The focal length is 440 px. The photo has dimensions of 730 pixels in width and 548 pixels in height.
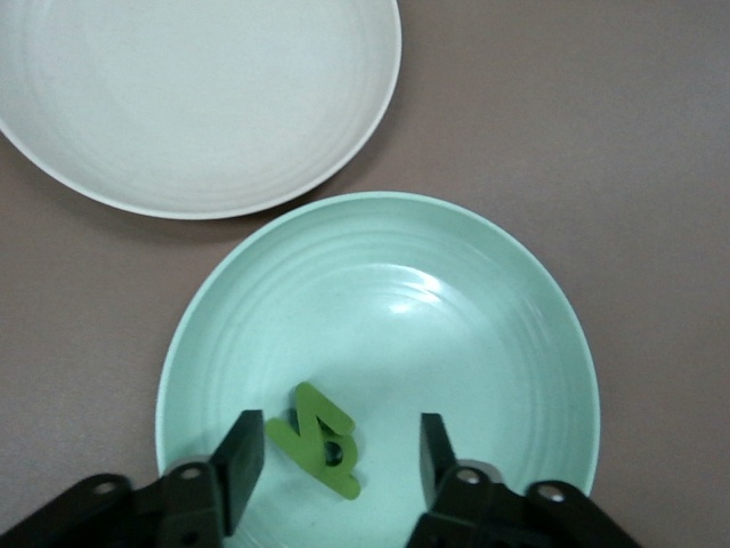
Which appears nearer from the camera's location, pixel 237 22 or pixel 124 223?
pixel 124 223

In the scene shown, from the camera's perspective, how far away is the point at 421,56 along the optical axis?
0.826 feet

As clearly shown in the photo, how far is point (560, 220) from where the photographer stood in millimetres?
250

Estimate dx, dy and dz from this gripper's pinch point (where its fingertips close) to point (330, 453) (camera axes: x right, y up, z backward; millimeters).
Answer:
(-8, -19, -41)

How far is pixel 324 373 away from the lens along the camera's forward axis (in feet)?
0.698

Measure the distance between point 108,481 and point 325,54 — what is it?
220 millimetres

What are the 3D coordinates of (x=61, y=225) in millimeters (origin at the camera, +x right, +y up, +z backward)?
(-147, 26, -209)

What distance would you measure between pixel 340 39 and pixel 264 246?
4.98 inches

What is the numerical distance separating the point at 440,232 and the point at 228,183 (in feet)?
0.351

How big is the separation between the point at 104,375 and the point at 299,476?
10.2 centimetres

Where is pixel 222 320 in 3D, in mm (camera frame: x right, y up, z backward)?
(-66, -19, -199)

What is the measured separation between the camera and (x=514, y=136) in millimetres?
253

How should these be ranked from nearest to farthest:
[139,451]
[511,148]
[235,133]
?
[139,451] < [235,133] < [511,148]

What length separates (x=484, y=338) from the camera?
226 mm

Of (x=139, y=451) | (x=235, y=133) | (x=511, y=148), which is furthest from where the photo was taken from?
(x=511, y=148)

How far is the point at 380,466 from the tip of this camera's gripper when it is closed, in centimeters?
5.6

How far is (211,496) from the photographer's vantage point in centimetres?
10.3

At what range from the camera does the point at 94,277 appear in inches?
8.19

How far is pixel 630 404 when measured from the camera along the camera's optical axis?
0.240 m

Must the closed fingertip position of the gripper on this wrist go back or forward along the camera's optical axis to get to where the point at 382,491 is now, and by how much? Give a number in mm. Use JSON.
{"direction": "forward", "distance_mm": 45}

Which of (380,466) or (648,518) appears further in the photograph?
(648,518)

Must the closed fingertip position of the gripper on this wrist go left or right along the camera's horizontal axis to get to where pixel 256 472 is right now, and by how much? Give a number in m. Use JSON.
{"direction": "left", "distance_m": 0.028}

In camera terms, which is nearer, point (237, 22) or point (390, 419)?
point (390, 419)

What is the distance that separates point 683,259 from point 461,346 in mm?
150

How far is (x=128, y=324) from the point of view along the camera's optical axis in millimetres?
207

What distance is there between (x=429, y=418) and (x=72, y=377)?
0.537 feet

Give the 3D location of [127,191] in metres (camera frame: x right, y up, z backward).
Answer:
(-0.111, 0.040, -0.201)
